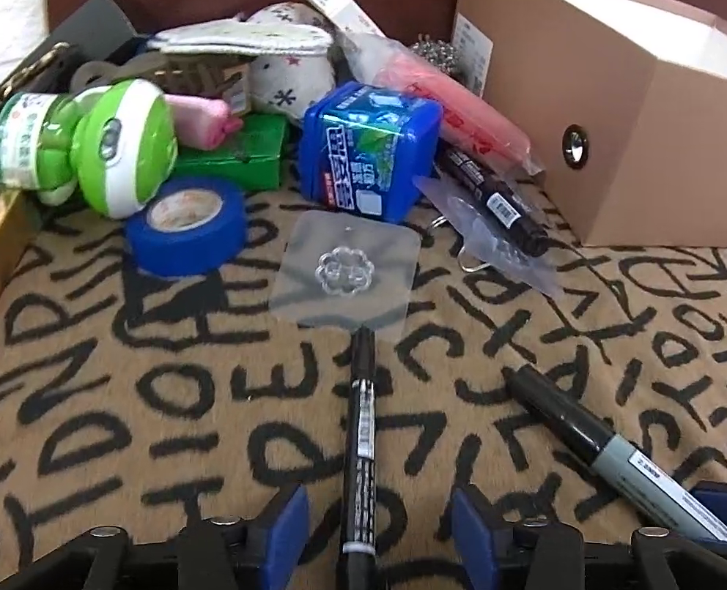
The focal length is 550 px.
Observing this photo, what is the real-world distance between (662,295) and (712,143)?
0.303 ft

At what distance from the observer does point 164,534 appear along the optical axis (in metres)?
0.146

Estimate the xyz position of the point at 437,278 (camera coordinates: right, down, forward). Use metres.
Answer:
(0.033, -0.008, 0.245)

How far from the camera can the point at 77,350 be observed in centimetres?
19.9

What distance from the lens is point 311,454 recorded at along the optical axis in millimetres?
174

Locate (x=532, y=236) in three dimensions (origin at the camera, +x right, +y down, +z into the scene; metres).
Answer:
(0.082, -0.030, 0.258)

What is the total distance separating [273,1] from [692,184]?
1.138 feet

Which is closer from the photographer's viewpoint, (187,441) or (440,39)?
(187,441)

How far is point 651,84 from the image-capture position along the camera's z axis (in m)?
0.220

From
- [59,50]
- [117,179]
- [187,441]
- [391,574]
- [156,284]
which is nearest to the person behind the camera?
[391,574]

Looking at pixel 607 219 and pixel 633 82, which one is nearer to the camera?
pixel 633 82

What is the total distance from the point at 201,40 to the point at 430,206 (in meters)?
0.147

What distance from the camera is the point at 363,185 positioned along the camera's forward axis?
0.266 meters

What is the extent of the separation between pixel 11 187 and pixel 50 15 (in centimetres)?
26.3

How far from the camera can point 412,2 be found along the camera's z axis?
430 mm

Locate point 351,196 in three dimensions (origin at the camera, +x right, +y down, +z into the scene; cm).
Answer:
(-0.6, -5.0, 27.3)

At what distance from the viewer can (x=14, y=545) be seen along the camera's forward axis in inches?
5.31

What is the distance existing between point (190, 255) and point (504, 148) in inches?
7.60

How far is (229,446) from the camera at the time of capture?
0.173m

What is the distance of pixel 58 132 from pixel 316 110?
0.120 metres

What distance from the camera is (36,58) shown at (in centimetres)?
29.5

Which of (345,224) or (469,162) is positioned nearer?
(345,224)

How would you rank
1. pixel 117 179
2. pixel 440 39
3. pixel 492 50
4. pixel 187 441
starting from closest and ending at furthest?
pixel 187 441 < pixel 117 179 < pixel 492 50 < pixel 440 39
